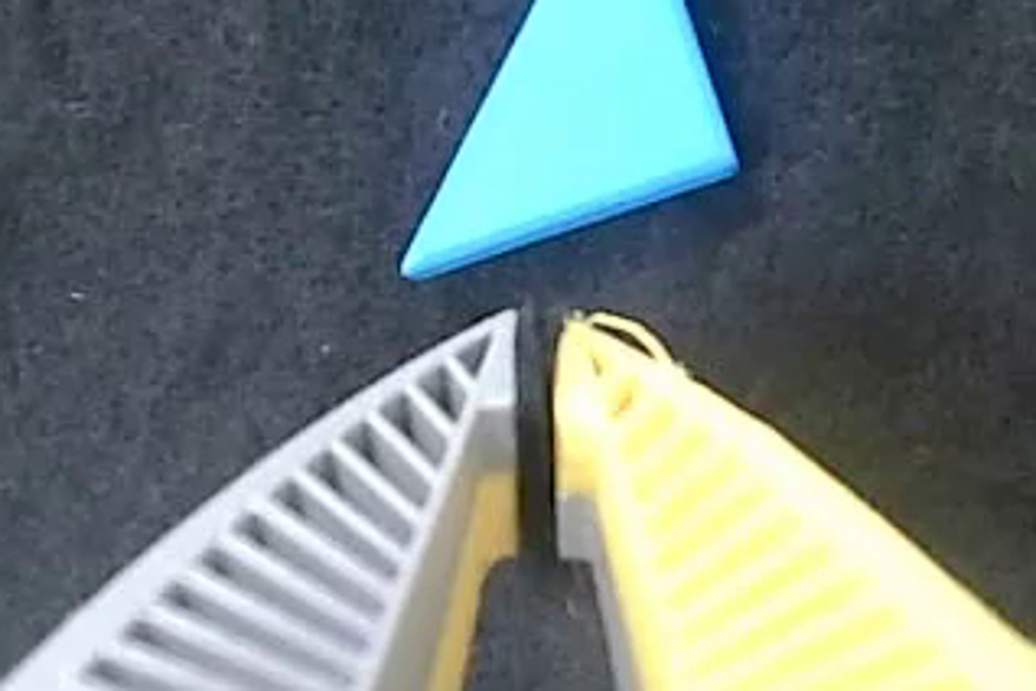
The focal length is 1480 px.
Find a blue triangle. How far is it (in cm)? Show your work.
Position in the image: (584, 86)
Edge pixels: (503, 52), (735, 171)
Size in the image = √((735 - 503)² + (171 - 52)²) = 261 px
Physical size ≈ 2.5 cm
Distance = focal length · physical size / size in the image = 1480 · 2.5 / 261 = 14.2 cm
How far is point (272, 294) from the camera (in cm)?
15.0
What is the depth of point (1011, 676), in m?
0.085
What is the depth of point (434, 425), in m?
0.114
